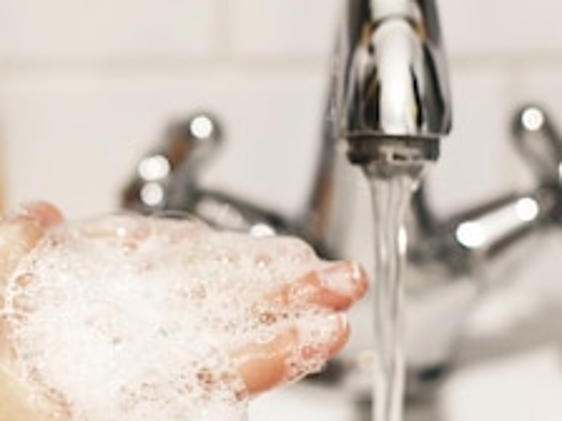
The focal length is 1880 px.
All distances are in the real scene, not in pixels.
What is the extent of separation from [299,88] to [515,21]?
3.3 inches

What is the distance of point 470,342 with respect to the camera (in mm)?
713

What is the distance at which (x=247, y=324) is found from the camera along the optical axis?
515 mm

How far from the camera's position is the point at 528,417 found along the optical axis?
0.67 meters

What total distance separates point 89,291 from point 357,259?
0.14m

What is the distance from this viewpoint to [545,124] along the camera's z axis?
2.12 feet

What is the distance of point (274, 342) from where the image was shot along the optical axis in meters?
0.50

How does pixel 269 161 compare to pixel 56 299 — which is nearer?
pixel 56 299

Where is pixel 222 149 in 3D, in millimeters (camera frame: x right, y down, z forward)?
(-21, -22, 680)

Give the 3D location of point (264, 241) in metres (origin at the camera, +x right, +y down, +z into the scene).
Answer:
(0.00, 0.01, 0.55)

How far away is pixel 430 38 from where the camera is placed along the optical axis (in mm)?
517

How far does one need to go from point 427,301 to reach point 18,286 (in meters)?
0.19

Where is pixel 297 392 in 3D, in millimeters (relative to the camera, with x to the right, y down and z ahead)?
(6, 65, 677)

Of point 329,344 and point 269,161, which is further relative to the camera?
point 269,161

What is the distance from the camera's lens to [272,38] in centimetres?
70

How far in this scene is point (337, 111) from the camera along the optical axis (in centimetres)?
51

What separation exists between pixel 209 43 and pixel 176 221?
15cm

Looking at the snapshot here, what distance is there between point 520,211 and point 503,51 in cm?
8

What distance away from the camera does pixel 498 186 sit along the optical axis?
729 millimetres

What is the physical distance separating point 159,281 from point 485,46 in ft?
0.72
